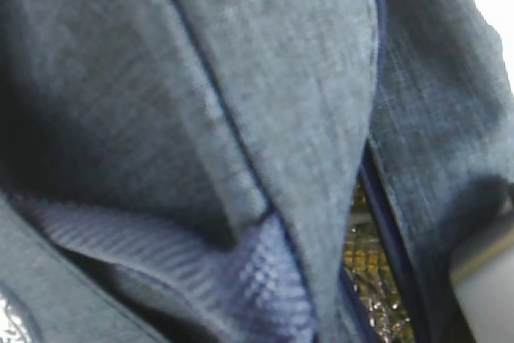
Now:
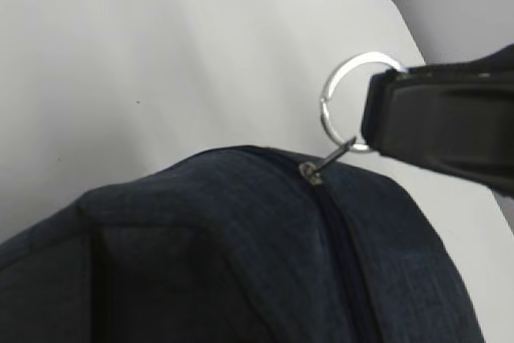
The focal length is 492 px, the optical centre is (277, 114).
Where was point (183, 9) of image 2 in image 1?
out of view
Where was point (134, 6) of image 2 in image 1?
out of view
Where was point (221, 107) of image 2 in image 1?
out of view
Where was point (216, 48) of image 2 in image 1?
out of view
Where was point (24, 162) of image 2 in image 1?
out of view
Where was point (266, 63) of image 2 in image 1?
out of view
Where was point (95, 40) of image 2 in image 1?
out of view
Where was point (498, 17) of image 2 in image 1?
out of view
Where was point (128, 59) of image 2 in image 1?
out of view
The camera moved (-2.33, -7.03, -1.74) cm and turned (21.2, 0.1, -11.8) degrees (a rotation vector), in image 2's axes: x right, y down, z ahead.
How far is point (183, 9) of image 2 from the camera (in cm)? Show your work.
In image 1: out of view, so can't triangulate
Depth by eye: about 48.5 cm
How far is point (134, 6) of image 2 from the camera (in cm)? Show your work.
In image 1: out of view, so can't triangulate
Depth by eye: about 44.4 cm
